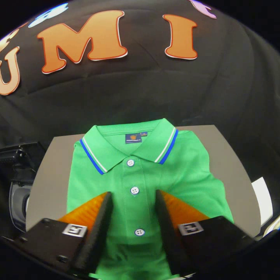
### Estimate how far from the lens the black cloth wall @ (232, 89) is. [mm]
541 mm

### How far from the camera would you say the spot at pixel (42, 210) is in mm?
124 mm

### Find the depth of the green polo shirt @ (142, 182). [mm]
145 mm

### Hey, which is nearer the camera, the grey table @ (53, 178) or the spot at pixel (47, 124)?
The grey table @ (53, 178)

